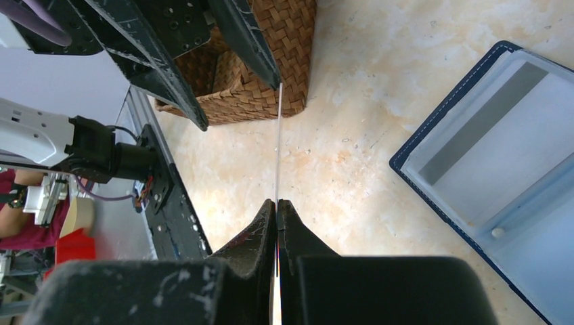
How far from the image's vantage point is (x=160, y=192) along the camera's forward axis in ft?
1.599

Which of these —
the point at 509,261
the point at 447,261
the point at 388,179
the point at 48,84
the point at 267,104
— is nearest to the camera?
the point at 447,261

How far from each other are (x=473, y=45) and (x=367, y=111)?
0.084m

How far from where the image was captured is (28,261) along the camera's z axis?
2.934 metres

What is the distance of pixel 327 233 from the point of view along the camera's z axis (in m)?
0.253

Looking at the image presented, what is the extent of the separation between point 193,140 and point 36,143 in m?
0.201

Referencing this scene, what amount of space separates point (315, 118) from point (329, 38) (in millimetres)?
80

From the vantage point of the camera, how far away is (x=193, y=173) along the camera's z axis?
43.8 centimetres

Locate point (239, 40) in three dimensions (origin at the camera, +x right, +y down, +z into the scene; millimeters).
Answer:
(-25, -65, 153)

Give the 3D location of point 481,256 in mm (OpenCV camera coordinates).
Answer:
(116, 55, 172)

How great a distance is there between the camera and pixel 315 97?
28.8 cm

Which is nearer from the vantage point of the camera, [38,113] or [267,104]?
[267,104]

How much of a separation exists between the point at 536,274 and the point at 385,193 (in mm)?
97

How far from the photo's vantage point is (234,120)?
1.165ft

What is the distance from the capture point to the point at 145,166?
1.682ft

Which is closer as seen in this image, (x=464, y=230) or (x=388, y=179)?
(x=464, y=230)

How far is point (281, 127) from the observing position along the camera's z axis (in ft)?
1.032

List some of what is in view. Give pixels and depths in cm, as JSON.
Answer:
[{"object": "wicker basket", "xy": [294, 55], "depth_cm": 27.6}]
